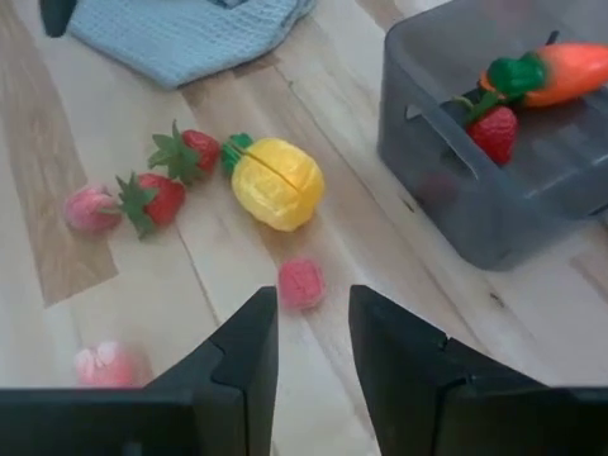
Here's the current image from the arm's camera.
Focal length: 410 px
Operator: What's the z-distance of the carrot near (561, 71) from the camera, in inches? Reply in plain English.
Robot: The range from the camera to the carrot near (561, 71) is 10.5 inches.
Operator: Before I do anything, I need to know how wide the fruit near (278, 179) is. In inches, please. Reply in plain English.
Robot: A grasp on the fruit near (278, 179) requires a jaw opening of about 1.8 inches.
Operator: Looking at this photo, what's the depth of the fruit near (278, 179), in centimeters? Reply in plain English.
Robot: The range from the camera to the fruit near (278, 179) is 22.6 centimeters.
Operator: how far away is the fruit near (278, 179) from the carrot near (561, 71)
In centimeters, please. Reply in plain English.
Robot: The real-world distance between the carrot near (561, 71) and the fruit near (278, 179) is approximately 20.5 centimeters.
